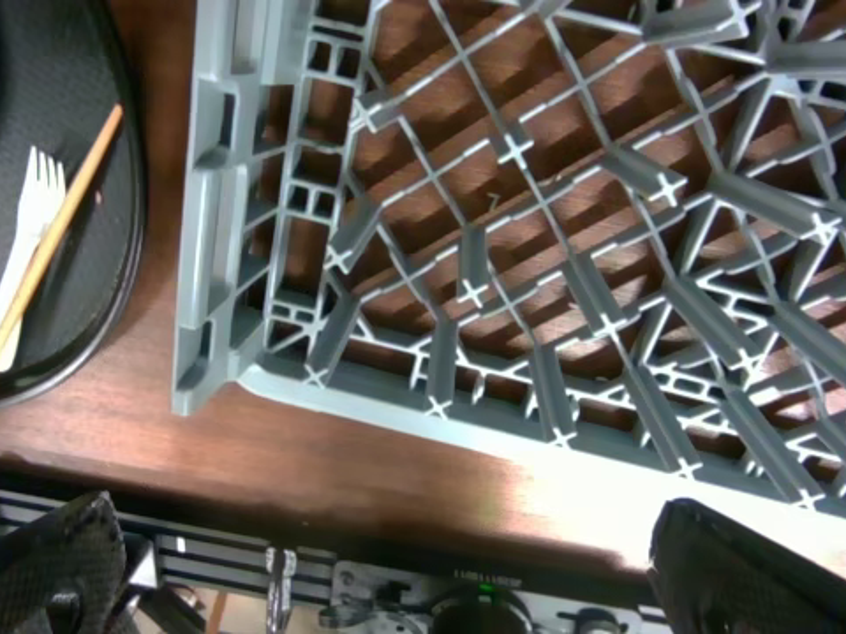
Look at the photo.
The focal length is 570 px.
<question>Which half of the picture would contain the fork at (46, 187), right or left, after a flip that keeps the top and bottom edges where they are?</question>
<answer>Right</answer>
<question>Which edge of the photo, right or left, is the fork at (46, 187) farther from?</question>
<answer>Right</answer>
